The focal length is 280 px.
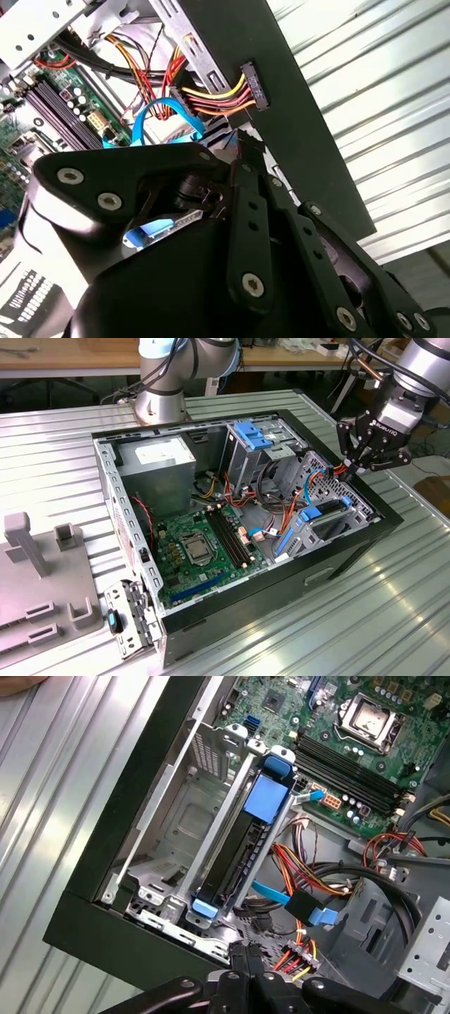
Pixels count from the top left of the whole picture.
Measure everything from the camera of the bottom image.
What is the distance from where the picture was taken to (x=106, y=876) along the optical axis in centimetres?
17.2

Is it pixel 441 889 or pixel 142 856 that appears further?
pixel 142 856

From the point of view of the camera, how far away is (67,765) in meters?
0.340

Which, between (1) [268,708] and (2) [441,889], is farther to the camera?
(1) [268,708]

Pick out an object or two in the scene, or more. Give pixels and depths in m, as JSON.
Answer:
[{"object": "bright blue carrier bracket", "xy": [266, 796], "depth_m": 0.186}, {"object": "disk", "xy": [239, 856], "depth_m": 0.192}]

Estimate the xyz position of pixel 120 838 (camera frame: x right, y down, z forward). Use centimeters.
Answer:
(-6.4, -0.6, 16.9)

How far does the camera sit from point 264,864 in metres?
0.344

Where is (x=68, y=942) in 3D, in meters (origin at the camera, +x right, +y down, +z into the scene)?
(-0.097, 0.059, 0.171)

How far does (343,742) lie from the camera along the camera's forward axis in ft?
1.075

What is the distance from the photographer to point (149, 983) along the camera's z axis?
0.569 feet

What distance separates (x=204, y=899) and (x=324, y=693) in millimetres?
287

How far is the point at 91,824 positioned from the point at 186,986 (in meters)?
0.294

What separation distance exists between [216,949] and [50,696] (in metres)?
0.362

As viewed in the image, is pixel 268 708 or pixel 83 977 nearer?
pixel 268 708

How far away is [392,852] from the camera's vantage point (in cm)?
31.4

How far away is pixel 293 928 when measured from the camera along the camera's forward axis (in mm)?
346

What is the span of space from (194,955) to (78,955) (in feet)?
0.238

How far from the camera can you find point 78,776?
34.1cm
